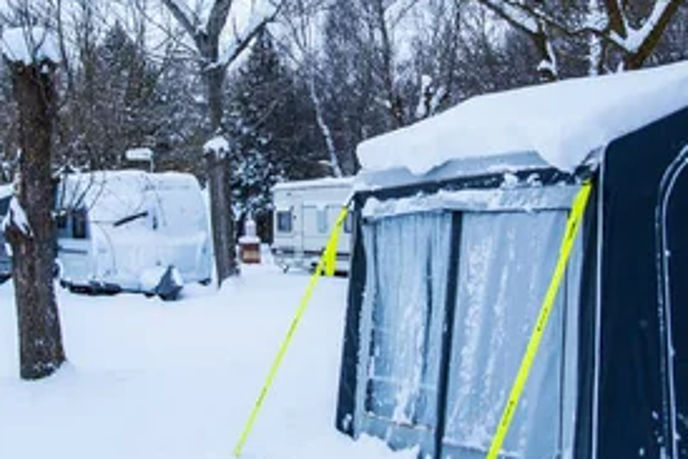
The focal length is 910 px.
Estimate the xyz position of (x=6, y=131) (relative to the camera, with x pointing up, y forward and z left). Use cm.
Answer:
(171, 1577, 590)

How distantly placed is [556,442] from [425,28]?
69.7 ft

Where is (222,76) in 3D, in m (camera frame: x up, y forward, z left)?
(2.96, 17.38, 2.35)

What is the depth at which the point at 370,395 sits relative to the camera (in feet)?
20.5

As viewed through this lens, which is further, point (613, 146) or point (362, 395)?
point (362, 395)

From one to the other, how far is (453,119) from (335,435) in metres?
2.35

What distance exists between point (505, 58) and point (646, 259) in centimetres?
1912

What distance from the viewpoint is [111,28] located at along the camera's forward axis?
17.3m

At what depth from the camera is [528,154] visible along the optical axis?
492cm

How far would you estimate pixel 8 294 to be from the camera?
1719 cm

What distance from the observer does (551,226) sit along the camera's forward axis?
4923 mm

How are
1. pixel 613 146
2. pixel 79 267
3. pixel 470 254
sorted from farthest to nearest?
pixel 79 267 > pixel 470 254 > pixel 613 146

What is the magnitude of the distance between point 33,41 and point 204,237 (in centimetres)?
919

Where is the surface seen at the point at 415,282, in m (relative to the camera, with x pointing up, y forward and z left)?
(-0.33, 5.86, -0.46)

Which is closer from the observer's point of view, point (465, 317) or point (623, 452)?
point (623, 452)

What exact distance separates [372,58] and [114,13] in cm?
1122

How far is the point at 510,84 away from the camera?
22.8 meters

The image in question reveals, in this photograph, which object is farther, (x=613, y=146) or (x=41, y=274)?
(x=41, y=274)

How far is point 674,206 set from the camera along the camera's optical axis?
473 cm

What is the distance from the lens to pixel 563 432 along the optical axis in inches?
186

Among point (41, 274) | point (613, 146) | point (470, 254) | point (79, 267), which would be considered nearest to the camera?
point (613, 146)

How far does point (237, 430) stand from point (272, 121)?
29.7 m

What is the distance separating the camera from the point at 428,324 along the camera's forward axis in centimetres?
571
